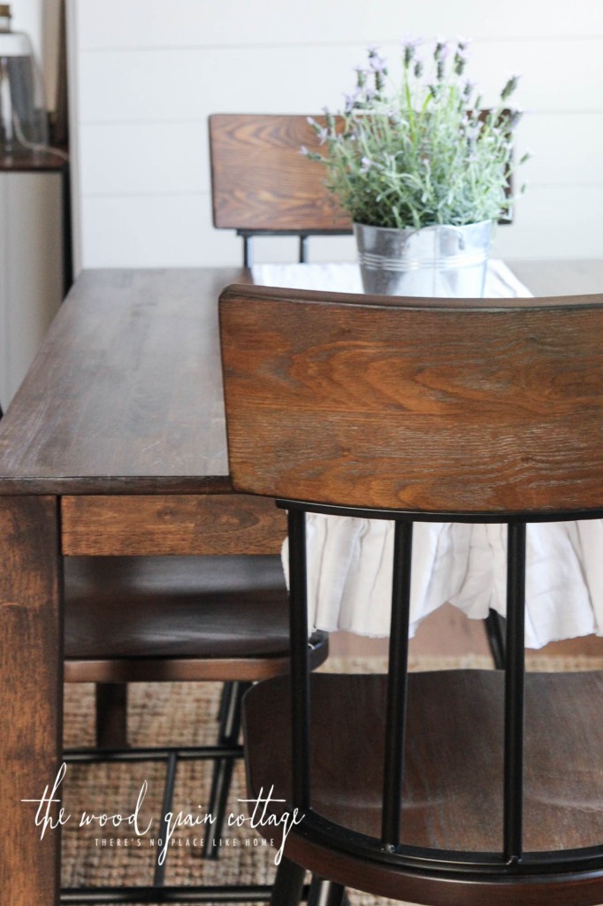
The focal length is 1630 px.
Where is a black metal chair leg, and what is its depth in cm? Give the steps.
Position in the image: (225, 763)
Edges: (210, 858), (235, 682)
Apparent size = √((235 − 210)² + (858 − 682)²) = 178 px
True size ≈ 23.6 cm
Depth = focal length × true size ÷ apparent size = 1630 × 23.6 ÷ 178 = 216.1 cm
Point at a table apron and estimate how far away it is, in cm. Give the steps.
Position in the image: (171, 525)
Edges: (63, 526), (286, 525)
Apparent size = √((286 − 63)² + (526 − 525)²) = 223 px
True size ≈ 22.0 cm
Depth = focal length × true size ÷ apparent size = 1630 × 22.0 ÷ 223 = 160.8 cm
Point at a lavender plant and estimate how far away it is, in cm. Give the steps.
Position in the image: (419, 145)
Edges: (301, 149), (526, 156)
Apparent size = √((526 − 301)² + (156 − 149)²) = 225 px
True size ≈ 26.7 cm
Depth = focal length × true size ÷ apparent size = 1630 × 26.7 ÷ 225 = 193.4 cm
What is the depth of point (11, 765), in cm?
162.9
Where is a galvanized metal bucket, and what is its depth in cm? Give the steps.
Position in the image: (424, 260)
Edges: (360, 260), (486, 260)
Apparent size = 486 − 360 = 126 px
True size ≈ 15.2 cm
Depth = focal length × true size ÷ apparent size = 1630 × 15.2 ÷ 126 = 196.6 cm
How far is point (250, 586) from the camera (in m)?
1.922
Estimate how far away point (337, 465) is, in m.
1.384
